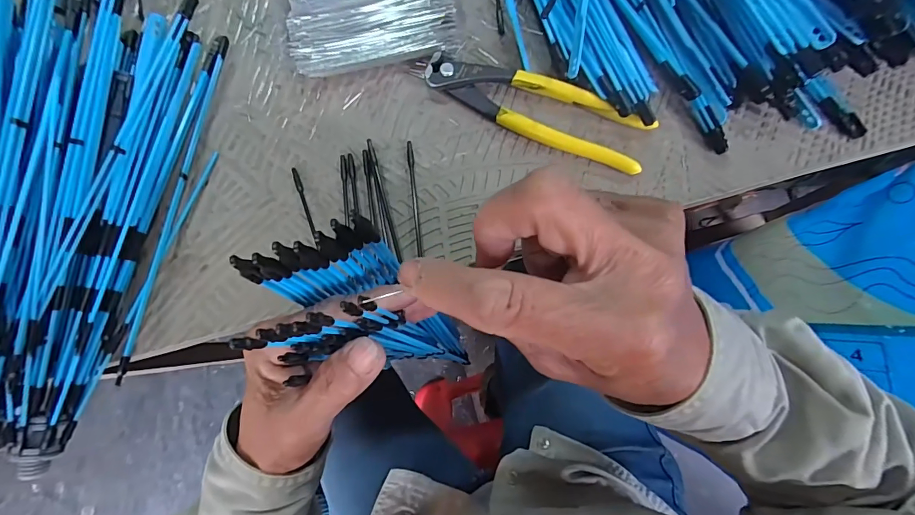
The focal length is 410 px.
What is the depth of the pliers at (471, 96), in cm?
29.7
